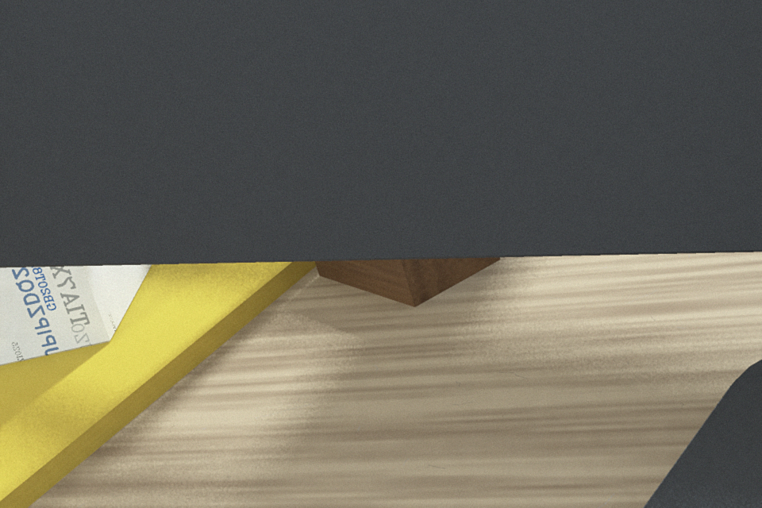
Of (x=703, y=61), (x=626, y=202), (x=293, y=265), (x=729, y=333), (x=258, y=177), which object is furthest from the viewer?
(x=293, y=265)

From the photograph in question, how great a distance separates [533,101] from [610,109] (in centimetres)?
1.8

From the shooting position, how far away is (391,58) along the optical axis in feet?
1.262

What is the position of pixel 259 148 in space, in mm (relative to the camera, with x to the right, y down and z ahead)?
(-29, -25, 418)

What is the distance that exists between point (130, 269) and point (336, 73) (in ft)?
0.879

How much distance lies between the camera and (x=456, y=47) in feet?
1.228

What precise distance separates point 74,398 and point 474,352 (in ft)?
0.444

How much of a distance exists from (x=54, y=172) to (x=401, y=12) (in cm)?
12.5

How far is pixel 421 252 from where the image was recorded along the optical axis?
1.332 ft

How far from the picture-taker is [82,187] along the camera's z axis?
456mm

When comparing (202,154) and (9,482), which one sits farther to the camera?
(9,482)

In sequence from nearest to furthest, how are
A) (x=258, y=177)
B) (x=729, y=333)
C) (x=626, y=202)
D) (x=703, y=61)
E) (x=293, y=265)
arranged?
(x=703, y=61)
(x=626, y=202)
(x=258, y=177)
(x=729, y=333)
(x=293, y=265)

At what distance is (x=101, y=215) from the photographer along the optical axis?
1.501 feet

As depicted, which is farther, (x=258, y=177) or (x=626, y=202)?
(x=258, y=177)

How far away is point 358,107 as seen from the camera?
1.299ft

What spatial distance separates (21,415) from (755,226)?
0.297 meters

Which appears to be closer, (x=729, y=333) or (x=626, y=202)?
(x=626, y=202)

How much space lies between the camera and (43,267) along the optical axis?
0.601 m

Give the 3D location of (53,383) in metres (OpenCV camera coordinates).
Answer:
(-0.111, 0.044, 0.591)

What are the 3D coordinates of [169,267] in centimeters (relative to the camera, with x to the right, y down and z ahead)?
(-8.0, 0.5, 66.3)

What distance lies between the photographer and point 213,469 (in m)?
0.516

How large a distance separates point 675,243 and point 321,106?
3.48 inches

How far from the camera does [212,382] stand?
574 mm
